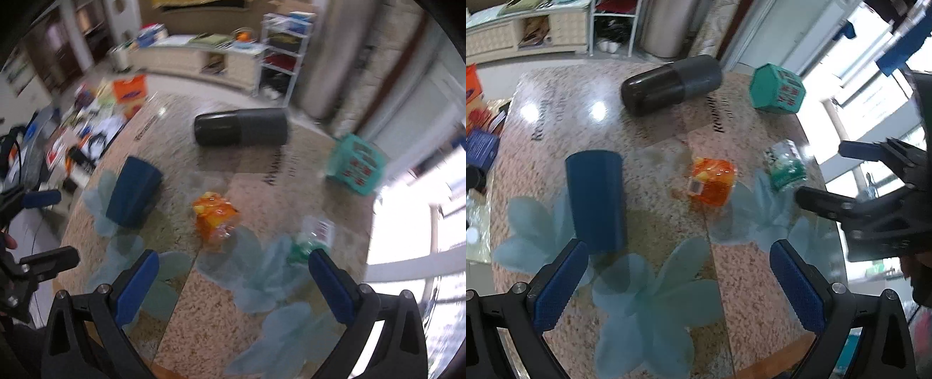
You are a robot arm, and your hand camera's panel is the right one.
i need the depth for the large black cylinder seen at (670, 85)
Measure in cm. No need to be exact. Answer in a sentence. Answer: From the lens, the large black cylinder seen at (670, 85) is about 31 centimeters away.
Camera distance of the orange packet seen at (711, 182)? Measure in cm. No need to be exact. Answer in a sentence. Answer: The depth of the orange packet seen at (711, 182) is 28 centimeters.
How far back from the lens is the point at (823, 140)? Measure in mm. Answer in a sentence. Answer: Looking through the camera, the point at (823, 140) is about 1890 millimeters away.
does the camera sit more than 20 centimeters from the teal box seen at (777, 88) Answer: yes
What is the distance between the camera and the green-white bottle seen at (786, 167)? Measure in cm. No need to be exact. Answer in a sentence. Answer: The z-distance from the camera to the green-white bottle seen at (786, 167) is 35 centimeters.
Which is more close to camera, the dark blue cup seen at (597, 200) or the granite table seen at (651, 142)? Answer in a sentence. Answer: In the depth comparison of the dark blue cup seen at (597, 200) and the granite table seen at (651, 142), the closer one is the dark blue cup.
